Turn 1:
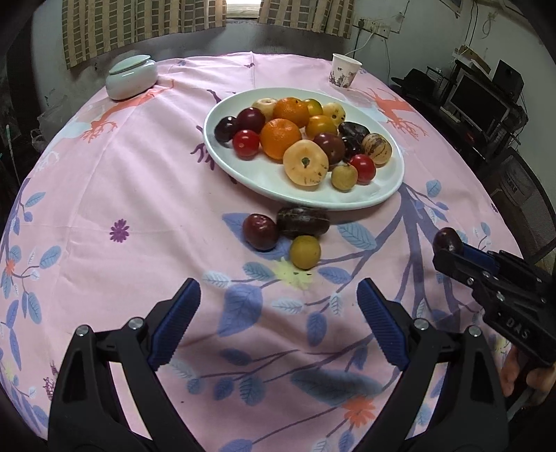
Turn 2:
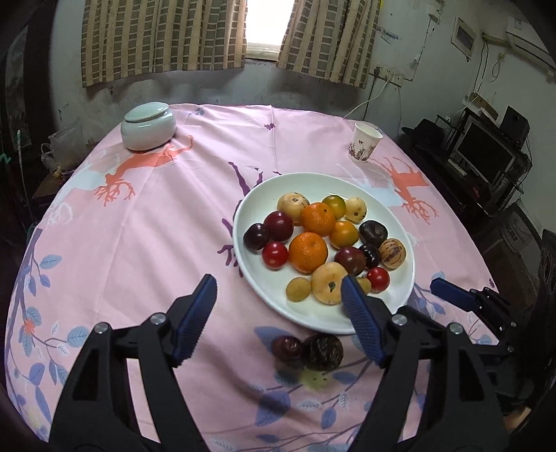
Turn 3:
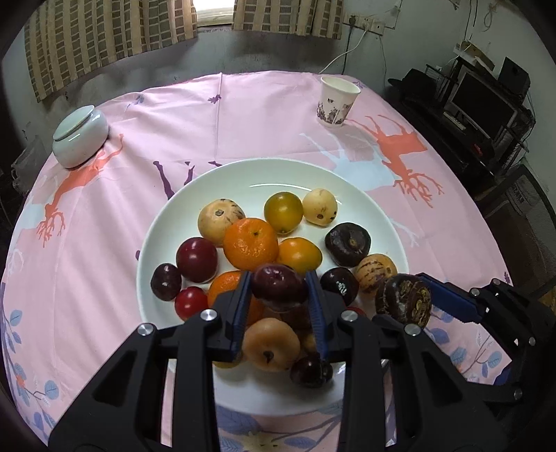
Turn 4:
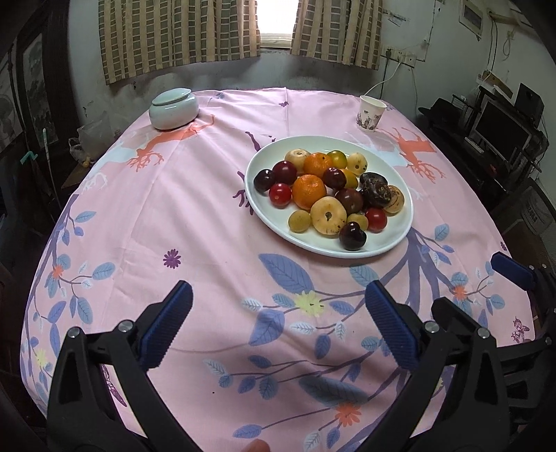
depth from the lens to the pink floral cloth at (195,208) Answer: Approximately 29.5 cm
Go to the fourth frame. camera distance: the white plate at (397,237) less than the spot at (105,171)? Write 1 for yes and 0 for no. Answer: 1
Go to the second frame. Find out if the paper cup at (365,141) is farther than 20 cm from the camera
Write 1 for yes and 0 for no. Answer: 1
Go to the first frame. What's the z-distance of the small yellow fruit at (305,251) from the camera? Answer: Approximately 16.3 cm
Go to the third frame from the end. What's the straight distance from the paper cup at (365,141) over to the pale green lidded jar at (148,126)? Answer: Approximately 48.3 cm
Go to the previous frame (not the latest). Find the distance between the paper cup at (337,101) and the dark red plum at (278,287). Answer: Approximately 32.6 cm
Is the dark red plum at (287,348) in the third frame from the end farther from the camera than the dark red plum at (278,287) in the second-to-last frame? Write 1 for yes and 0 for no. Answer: 1
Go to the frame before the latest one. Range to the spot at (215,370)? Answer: Approximately 14.0 cm
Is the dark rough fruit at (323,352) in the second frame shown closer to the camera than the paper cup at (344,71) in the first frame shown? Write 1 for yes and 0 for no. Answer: 1
